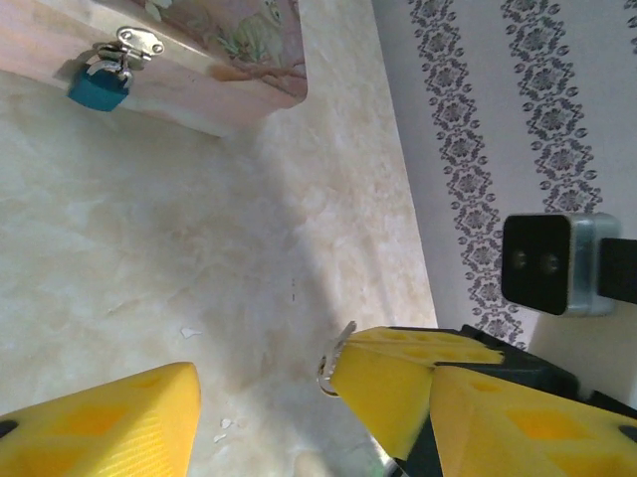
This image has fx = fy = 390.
Of the surface at (454, 238) and the surface at (241, 230), the one in front from the camera's view is the surface at (241, 230).
Out of the surface at (423, 290) and the surface at (564, 238), closest to the camera is the surface at (564, 238).
In the real scene, the surface at (454, 238) and the surface at (577, 132) are separated by 9in, point to point.
The surface at (577, 132) appears at a camera distance of 21in.
